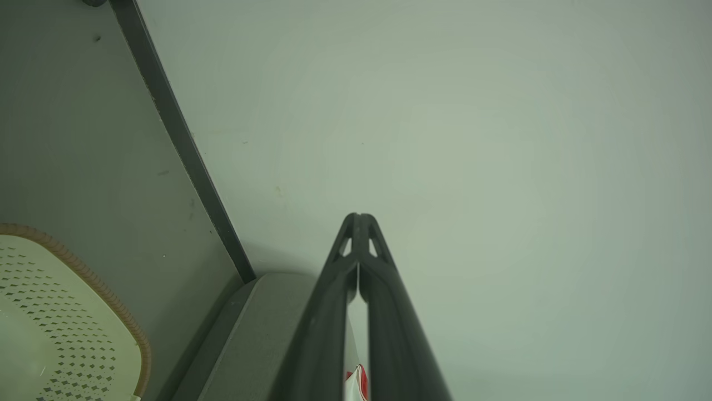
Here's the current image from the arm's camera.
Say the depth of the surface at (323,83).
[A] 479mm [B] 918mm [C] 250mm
A
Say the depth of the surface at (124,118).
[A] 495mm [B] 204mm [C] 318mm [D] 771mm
A
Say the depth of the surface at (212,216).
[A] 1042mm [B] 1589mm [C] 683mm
C
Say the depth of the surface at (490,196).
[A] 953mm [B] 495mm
B
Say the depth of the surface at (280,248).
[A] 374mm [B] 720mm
B
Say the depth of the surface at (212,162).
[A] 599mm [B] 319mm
A
